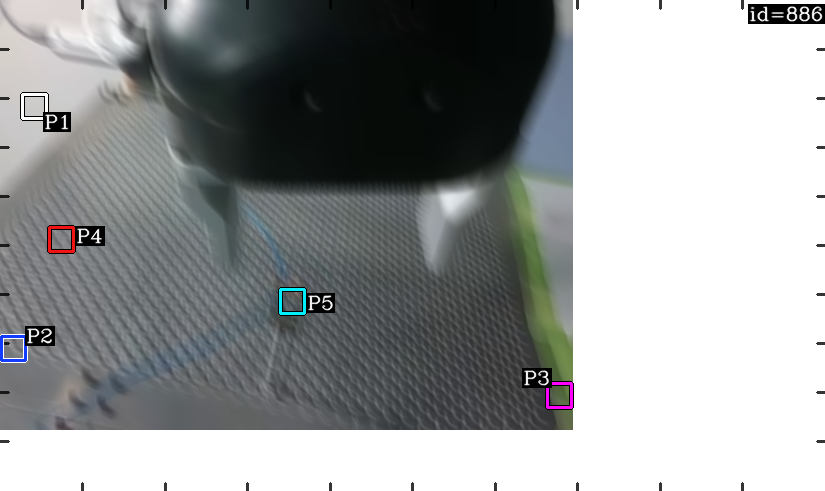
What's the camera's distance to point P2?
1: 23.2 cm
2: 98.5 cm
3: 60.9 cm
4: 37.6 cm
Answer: 3
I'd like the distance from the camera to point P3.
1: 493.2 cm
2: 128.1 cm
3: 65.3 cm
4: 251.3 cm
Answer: 3
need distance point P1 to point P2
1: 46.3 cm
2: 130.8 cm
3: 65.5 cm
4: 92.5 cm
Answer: 2
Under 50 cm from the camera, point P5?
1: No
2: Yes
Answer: 1
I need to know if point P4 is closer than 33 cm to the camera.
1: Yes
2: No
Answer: 2
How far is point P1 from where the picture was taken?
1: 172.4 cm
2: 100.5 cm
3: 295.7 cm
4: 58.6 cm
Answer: 1
